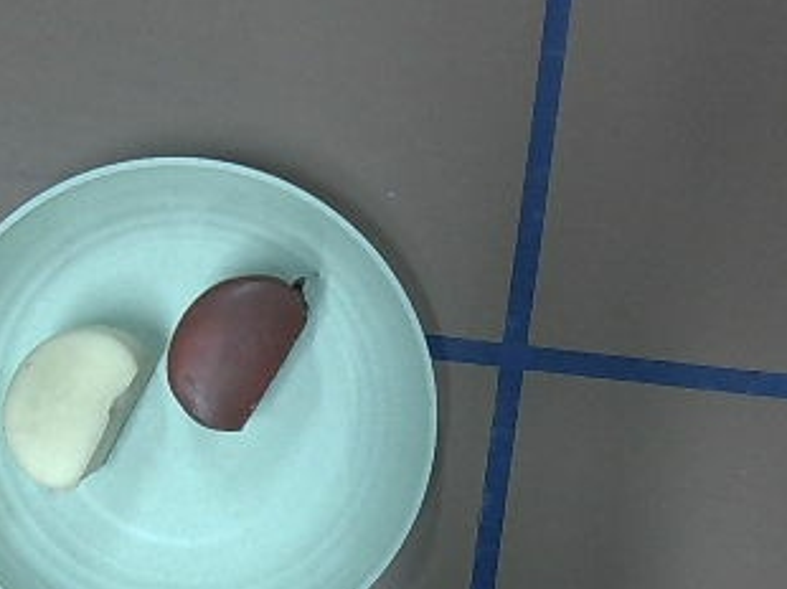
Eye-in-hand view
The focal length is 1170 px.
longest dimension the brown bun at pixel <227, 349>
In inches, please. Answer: 2.4 inches
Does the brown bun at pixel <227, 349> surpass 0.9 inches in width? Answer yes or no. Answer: yes
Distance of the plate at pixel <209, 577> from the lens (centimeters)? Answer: 48.2 centimeters
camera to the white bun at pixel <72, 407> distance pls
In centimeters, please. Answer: 43.7 centimeters
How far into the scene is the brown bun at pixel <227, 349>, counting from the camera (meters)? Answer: 0.436 meters
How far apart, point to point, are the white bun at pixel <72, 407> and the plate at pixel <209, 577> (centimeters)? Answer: 9.5 centimeters
